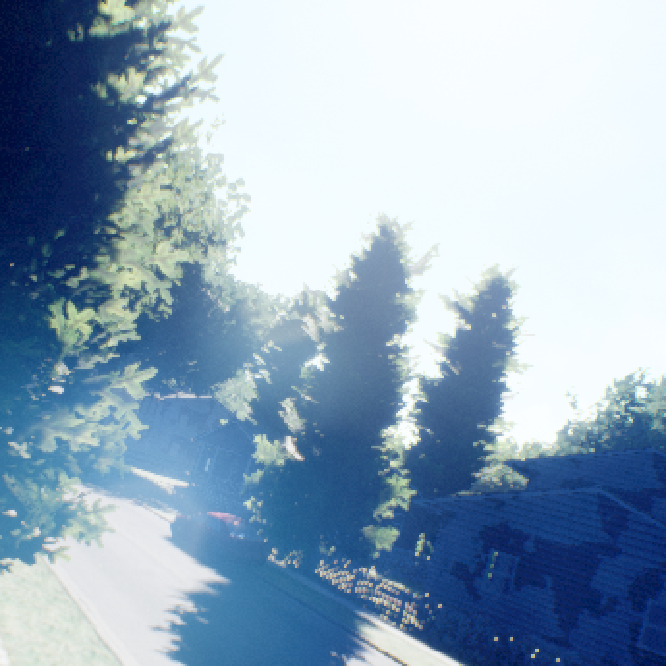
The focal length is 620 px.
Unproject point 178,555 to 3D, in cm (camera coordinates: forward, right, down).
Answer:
(2087, -553, 800)

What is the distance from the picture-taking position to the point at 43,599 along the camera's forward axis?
11.0 m

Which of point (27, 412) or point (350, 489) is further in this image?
point (350, 489)

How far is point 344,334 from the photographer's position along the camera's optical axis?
27.2 meters

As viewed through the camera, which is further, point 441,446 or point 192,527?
point 441,446

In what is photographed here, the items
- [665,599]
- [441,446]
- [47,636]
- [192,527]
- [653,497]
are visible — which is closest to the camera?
[47,636]

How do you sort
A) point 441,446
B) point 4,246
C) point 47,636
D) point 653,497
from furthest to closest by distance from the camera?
point 441,446, point 653,497, point 47,636, point 4,246

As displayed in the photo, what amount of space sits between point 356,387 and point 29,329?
20.0 metres

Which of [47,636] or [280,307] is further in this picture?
[280,307]

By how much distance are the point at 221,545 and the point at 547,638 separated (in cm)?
1184

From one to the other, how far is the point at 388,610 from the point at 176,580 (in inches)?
327

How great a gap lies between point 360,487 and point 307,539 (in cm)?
312

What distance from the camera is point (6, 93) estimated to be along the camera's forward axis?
8091 millimetres

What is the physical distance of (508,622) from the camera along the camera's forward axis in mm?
22832

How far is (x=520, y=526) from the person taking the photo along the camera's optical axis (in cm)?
2391

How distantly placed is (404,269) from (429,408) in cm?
2683

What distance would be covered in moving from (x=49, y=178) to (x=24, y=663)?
289 inches

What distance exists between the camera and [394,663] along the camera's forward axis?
1601 centimetres

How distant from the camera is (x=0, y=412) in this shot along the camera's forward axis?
840 cm

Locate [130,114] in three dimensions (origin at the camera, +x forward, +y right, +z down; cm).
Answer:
(866, -287, -302)

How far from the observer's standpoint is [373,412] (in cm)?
2650

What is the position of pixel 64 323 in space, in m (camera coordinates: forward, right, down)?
(8.04, -3.68, -0.13)

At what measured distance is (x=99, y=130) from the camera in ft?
30.3
